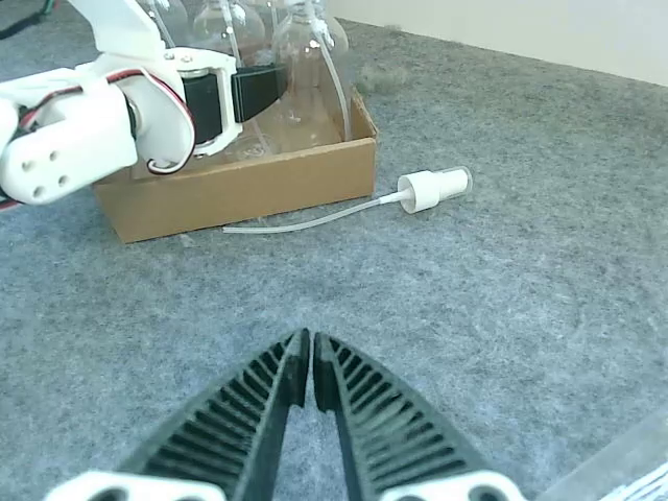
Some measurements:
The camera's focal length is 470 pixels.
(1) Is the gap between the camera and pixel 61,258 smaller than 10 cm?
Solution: nope
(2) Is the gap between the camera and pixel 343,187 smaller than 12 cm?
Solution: nope
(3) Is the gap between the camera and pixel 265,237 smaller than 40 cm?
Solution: yep
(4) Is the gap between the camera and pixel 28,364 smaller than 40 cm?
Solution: yep
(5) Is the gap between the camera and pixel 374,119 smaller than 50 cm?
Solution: yep
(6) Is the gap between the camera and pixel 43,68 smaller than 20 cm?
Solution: nope
